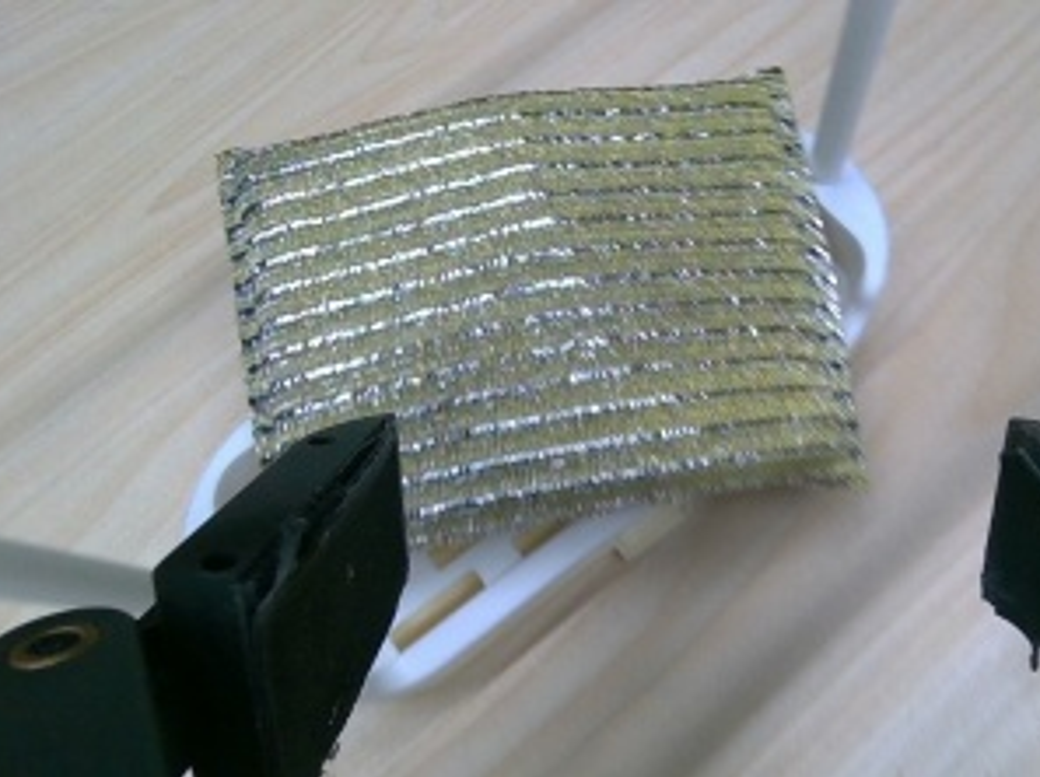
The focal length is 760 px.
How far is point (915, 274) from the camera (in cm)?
18.9
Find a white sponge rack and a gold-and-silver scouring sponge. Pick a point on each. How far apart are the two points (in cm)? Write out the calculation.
White sponge rack: pixel (474, 614), depth ≈ 15.5 cm
Gold-and-silver scouring sponge: pixel (544, 299), depth ≈ 14.6 cm
Gap in the image plane ≈ 6.4 cm
Depth gap = 15.5 − 14.6 = 0.9 cm
Distance = √(gap in the image plane² + depth gap²) = √(6.4² + 0.9²) = 6.5 cm
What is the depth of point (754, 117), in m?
0.158
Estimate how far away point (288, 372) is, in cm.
14.5
